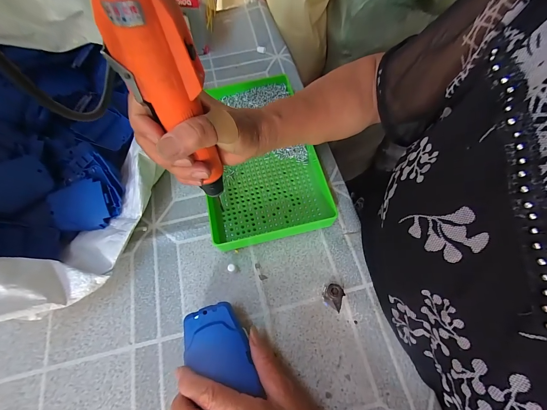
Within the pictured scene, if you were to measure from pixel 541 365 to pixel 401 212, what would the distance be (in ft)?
0.390

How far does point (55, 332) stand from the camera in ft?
0.913

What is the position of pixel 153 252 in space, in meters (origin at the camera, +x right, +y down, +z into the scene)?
(-0.147, 0.058, 0.318)

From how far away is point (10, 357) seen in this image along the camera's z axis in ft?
0.876

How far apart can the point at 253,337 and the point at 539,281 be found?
0.218 metres

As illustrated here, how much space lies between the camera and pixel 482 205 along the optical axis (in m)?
0.169

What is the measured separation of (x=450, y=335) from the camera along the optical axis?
19.2cm

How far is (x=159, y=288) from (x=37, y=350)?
0.425 ft

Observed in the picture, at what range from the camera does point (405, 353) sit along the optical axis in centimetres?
26.4

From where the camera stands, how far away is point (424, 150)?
21.8 cm

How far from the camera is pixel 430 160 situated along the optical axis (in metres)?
0.207

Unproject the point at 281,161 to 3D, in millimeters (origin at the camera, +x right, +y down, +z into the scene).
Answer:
(11, -60, 359)

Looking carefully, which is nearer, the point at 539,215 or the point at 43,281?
the point at 539,215

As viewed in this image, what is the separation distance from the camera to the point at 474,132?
176 mm

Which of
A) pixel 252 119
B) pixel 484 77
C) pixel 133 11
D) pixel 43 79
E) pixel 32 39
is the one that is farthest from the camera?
pixel 43 79

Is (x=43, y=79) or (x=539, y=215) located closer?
(x=539, y=215)

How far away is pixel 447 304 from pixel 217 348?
198 mm

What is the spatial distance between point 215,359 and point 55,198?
25.0cm

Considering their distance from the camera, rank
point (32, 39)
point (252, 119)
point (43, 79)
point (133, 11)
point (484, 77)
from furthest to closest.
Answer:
point (43, 79) → point (32, 39) → point (252, 119) → point (484, 77) → point (133, 11)

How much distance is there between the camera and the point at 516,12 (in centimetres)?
15.5

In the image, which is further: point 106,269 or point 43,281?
point 106,269

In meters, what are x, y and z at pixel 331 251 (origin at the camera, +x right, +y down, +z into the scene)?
(0.071, 0.056, 0.314)

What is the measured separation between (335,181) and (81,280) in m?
0.313
